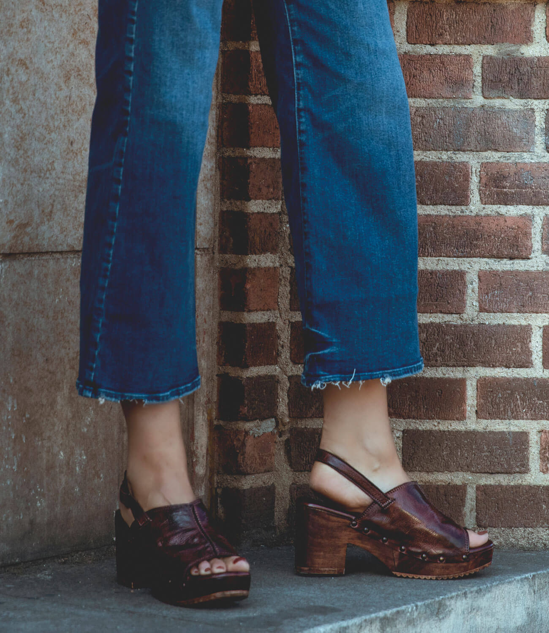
A gripper closing on the burgundy leather sandal at [384, 532] needs an opening of about 0.09 m.
Tip to tip, the burgundy leather sandal at [384, 532] measures about 0.25 m.
Of the burgundy leather sandal at [384, 532] and the red brick at [465, 451], the one sitting further away is the red brick.
In real life, the leather sandal upper at [404, 517] is about 0.22 m long.
The direct distance between the frayed denim hem at [137, 396] and the leather sandal upper at [404, 517] works out to 0.37 m.
